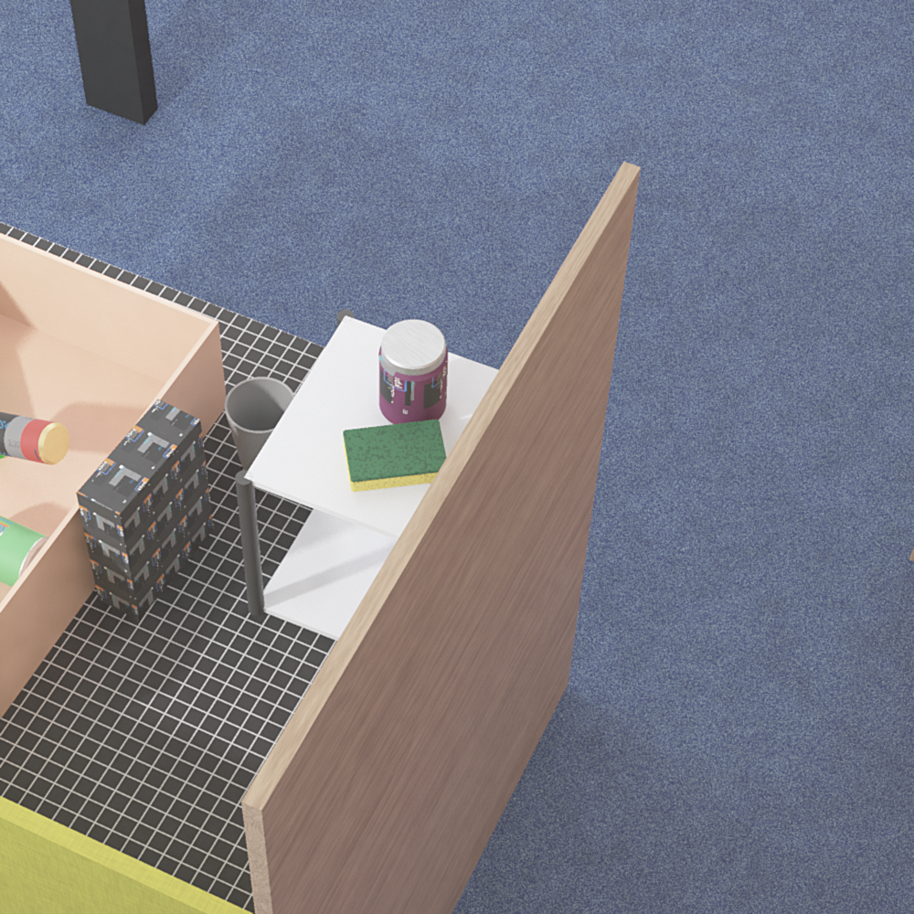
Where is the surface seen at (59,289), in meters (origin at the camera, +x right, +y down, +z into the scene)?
(-0.519, -0.219, 2.640)

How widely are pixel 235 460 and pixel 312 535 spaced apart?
162 millimetres

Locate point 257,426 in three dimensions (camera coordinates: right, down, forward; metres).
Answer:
(-0.259, -0.040, 2.620)

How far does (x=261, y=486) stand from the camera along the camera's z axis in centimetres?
226.6

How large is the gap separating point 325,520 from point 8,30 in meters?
1.865

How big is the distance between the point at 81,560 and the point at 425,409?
47.5cm

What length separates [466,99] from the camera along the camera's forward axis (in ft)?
12.876

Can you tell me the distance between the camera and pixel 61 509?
100.94 inches

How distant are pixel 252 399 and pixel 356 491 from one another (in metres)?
0.377

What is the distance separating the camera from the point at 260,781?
177.4 centimetres

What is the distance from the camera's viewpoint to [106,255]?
365.4cm

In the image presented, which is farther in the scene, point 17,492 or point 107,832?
point 17,492

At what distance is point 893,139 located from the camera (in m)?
3.890

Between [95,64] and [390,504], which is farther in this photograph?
[95,64]

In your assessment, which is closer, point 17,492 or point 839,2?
point 17,492

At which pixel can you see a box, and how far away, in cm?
[146, 509], 234.9 cm

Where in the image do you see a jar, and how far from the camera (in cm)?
[412, 372], 223.0 cm

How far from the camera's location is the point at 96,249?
3663 mm

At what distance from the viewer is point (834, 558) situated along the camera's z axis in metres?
3.299
